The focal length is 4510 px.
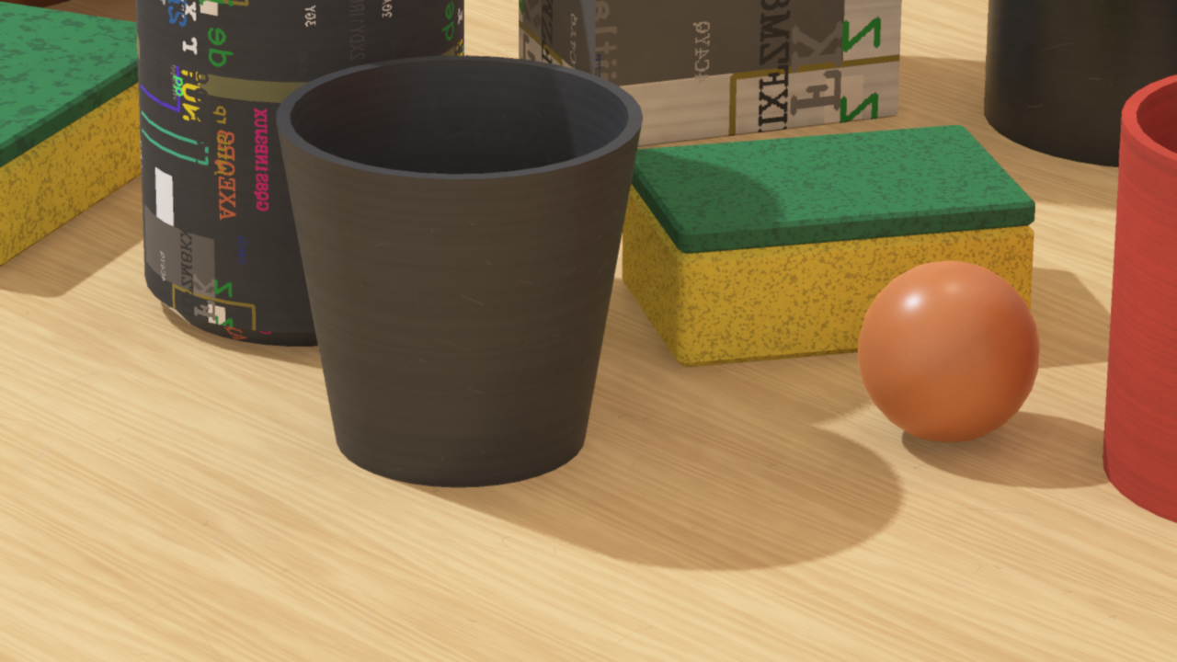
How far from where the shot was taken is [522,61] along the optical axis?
998mm

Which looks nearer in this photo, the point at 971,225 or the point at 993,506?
the point at 993,506

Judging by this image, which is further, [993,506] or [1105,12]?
[1105,12]

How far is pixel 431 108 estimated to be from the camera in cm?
100.0

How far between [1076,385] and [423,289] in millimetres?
167

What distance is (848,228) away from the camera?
1025 millimetres

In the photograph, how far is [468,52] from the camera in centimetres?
123.4

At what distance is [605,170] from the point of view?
3.104ft

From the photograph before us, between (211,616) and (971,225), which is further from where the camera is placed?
(971,225)

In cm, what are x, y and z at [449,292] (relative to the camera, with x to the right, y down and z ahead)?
(-2.9, -0.8, 94.3)

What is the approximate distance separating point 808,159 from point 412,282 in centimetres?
14.9

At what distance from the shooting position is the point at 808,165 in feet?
3.464

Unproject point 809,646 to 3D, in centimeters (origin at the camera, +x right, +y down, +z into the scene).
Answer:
(4.4, 6.3, 89.9)

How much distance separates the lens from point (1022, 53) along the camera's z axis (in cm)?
116.1

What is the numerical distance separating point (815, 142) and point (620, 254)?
59mm

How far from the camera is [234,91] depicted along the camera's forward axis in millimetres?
1013

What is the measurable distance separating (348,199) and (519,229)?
0.036m
